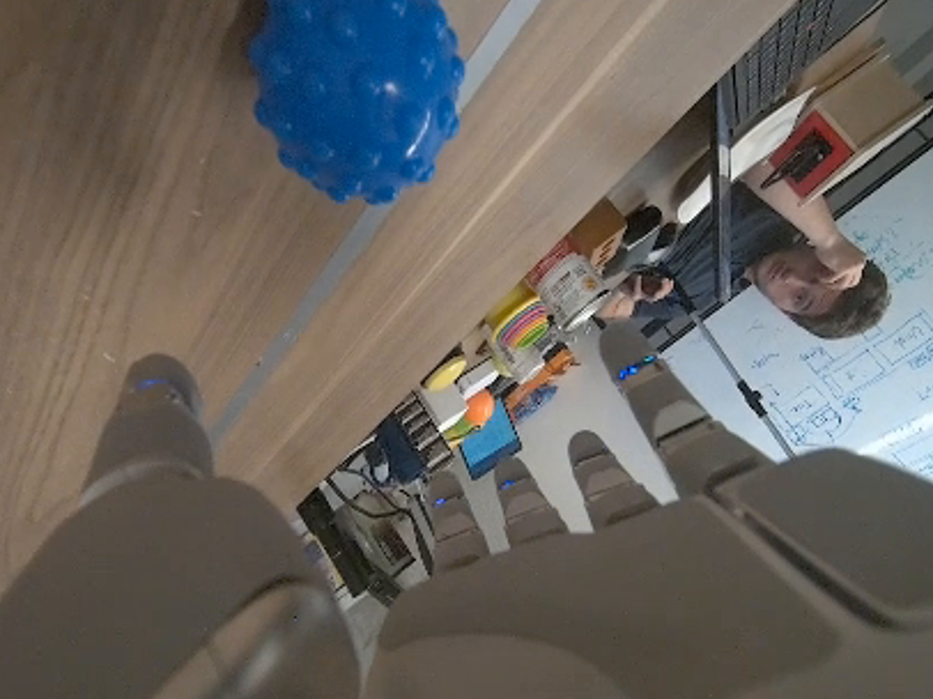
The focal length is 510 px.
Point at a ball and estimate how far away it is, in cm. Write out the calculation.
Position in the image: (355, 79)
Endpoints: (256, 85), (460, 85)
Span in the image = 460 - 256 = 204 px
True span ≈ 5.6 cm
Depth = focal length * true span / span in the image = 510 * 5.6 / 204 = 14.0 cm
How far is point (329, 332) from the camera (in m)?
0.35
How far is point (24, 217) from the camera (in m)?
0.16
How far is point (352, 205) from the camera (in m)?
0.25
